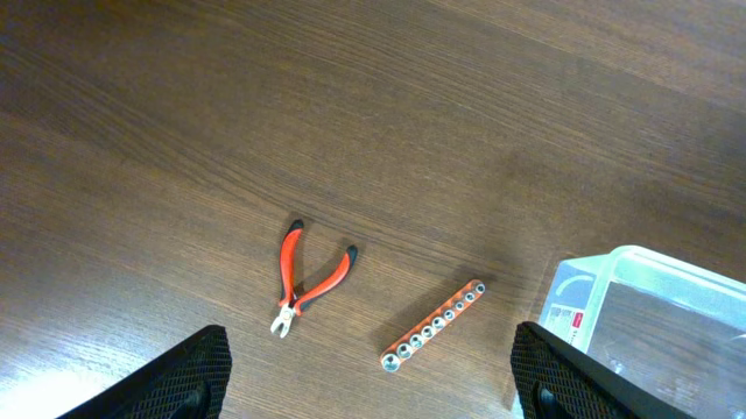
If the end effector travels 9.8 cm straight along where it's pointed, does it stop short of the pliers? Yes
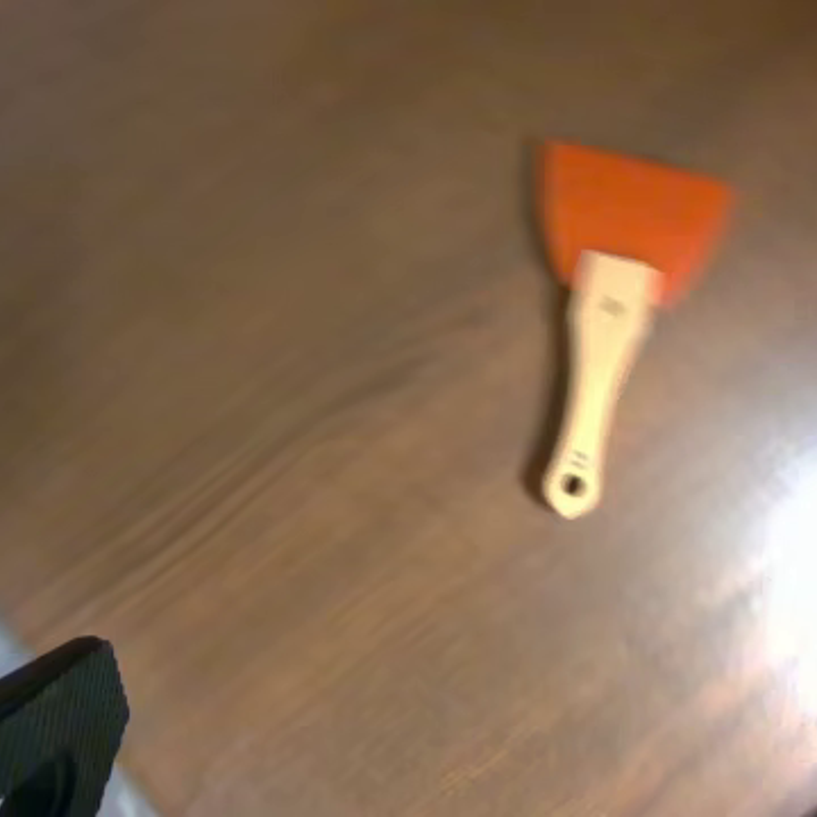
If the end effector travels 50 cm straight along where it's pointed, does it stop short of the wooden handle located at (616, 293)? No
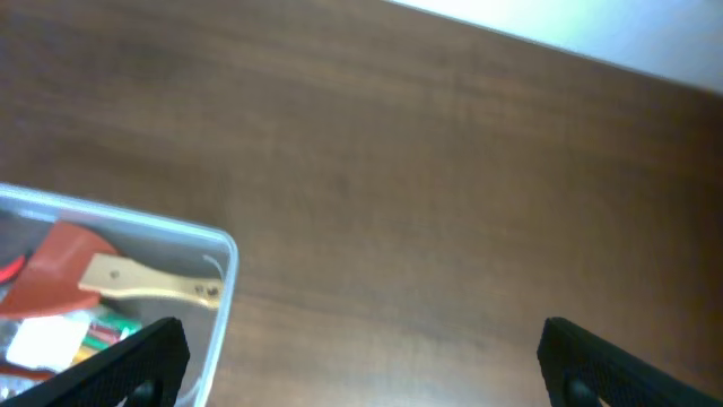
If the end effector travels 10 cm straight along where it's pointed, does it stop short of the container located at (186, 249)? Yes
